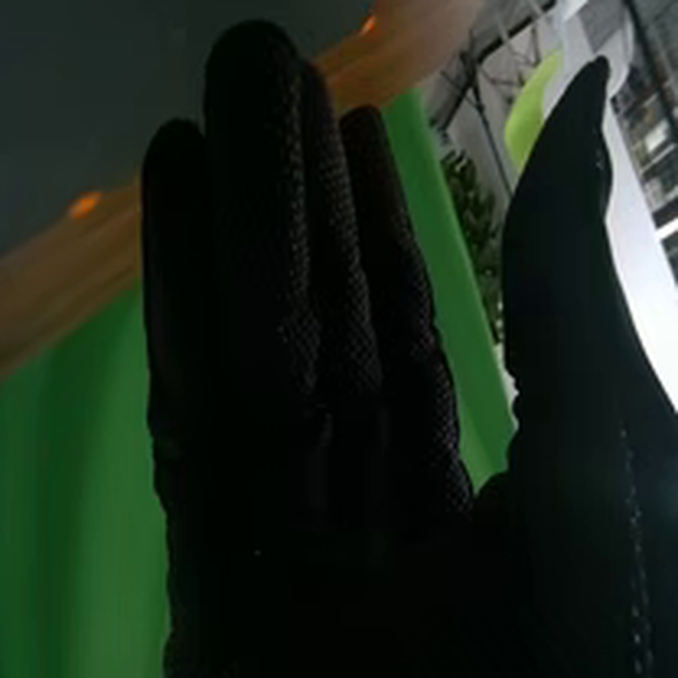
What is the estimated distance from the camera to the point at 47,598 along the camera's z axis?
3.477 ft

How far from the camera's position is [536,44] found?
2459 mm

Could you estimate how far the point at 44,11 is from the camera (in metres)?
0.221

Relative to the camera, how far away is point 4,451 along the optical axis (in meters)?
1.050

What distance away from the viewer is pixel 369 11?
39.9cm

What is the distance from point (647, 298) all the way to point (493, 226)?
1.158 m

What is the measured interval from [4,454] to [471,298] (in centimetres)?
149.3

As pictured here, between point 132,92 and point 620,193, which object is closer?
point 132,92

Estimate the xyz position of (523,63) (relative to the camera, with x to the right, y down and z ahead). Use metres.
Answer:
(1.289, -1.085, 2.537)

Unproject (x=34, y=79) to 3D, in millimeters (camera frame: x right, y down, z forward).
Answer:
(-197, -94, 240)

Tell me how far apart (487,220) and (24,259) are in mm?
2965

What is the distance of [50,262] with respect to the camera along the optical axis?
344 mm

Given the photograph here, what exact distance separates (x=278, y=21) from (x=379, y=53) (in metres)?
0.171

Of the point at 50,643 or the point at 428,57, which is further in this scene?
the point at 50,643

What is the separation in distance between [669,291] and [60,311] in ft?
11.847

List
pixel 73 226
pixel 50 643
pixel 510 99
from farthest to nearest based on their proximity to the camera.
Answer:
1. pixel 510 99
2. pixel 50 643
3. pixel 73 226

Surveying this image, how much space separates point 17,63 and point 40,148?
0.049m

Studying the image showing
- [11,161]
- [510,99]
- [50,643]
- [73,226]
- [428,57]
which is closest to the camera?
[11,161]

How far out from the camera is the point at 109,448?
113.1cm

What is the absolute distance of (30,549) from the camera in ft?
3.470

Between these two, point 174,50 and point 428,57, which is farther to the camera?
point 428,57

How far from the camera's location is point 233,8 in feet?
0.966

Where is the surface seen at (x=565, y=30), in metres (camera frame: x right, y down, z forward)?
(1.276, -0.977, 2.033)
